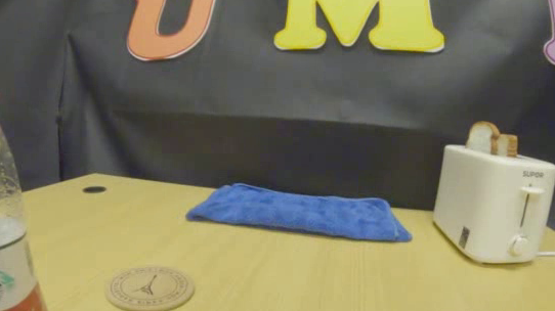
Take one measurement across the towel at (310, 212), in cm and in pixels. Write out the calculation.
Actual size ≈ 34.6 cm
Opposite edges: (203, 201), (401, 223)
Size in pixels = √((401 - 203)² + (223 - 201)²) = 199 px
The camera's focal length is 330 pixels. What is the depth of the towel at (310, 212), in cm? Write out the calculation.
Distance from the camera = focal length · actual size / size in pixels = 330 · 34.6 / 199 = 57.4 cm
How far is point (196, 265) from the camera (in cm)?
36.3
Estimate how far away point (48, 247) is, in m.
0.35
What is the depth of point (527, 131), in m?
0.49
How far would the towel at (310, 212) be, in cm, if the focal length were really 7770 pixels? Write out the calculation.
Distance from the camera = focal length · actual size / size in pixels = 7770 · 34.6 / 199 = 1351.0 cm
